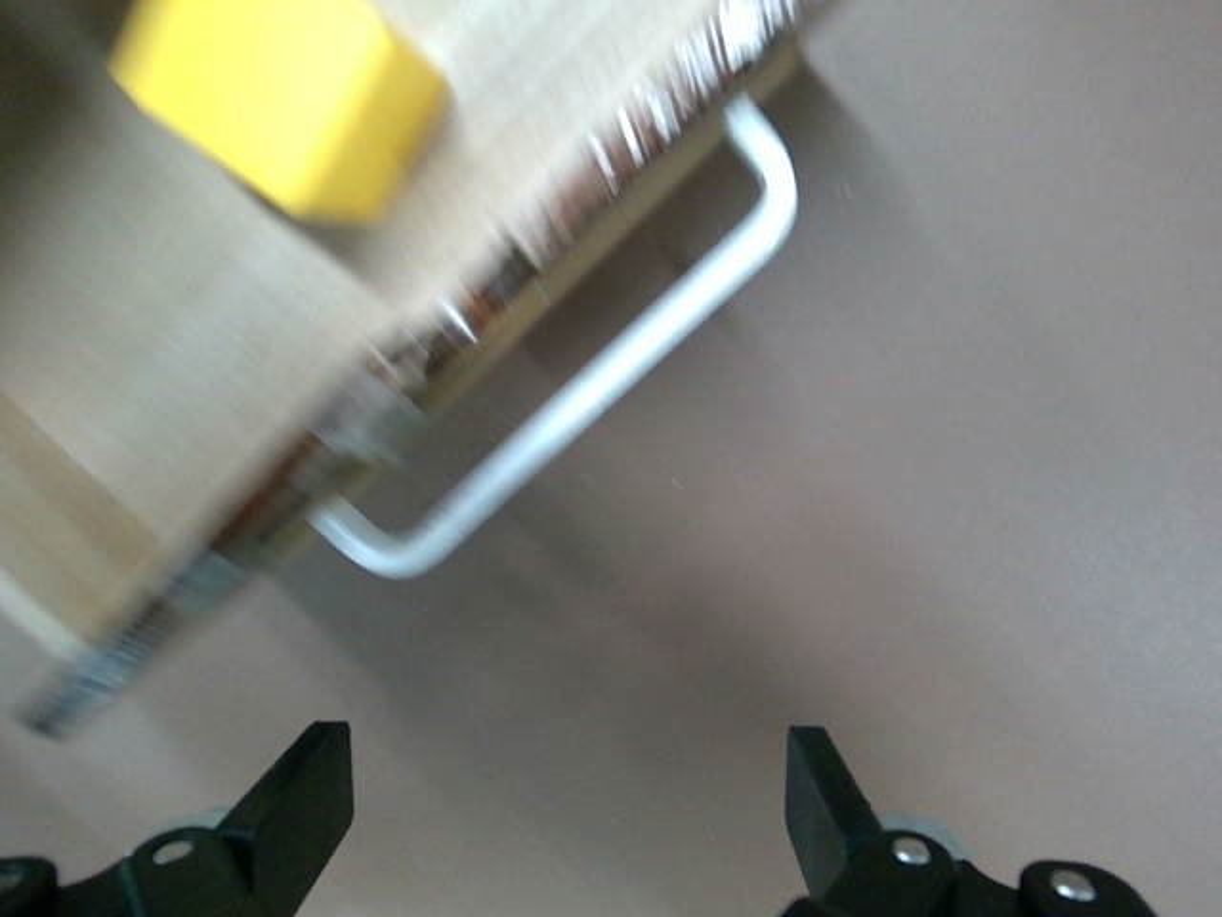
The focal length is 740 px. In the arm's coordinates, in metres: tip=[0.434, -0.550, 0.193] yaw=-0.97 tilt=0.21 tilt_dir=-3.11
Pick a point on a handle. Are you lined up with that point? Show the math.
Handle: pixel (405, 554)
Where the gripper would land: (641, 487)
Gap right in the image ≈ -0.059 m
Gap up in the image ≈ 0.022 m (measured in the arm's xy plane; from this camera angle, the point appears below the landing spot)
Image right, in the arm's axes = (cos(yaw), sin(yaw)) = (cos(-0.97), sin(-0.97)) = (0.565, -0.825)
Image up, in the arm's axes = (-sin(yaw), cos(yaw)) = (0.825, 0.565)
Move = gap right * image right + gap up * image up = -0.059 * (0.565, -0.825) + 0.022 * (0.825, 0.565) = (-0.015, 0.061) m
New position = tip + move = (0.434, -0.550) + (-0.015, 0.061) = (0.419, -0.489) m
Distance to move = sqrt((-0.015)^2 + 0.061^2) = 0.063 m
Lined up (within 0.02 m)? 0.063 >= 0.02, so no
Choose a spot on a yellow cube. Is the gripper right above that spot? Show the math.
Yellow cube: pixel (302, 94)
Where the gripper would land: (641, 487)
Gap right in the image ≈ -0.064 m
Gap up in the image ≈ 0.144 m
Image right, in the arm's axes = (cos(yaw), sin(yaw)) = (cos(-0.97), sin(-0.97)) = (0.565, -0.825)
Image up, in the arm's axes = (-sin(yaw), cos(yaw)) = (0.825, 0.565)
Move = gap right * image right + gap up * image up = -0.064 * (0.565, -0.825) + 0.144 * (0.825, 0.565) = (0.083, 0.134) m
New position = tip + move = (0.434, -0.550) + (0.083, 0.134) = (0.517, -0.416) m
Distance to move = sqrt(0.083^2 + 0.134^2) = 0.158 m
Lined up (within 0.02 m)? 0.158 >= 0.02, so no
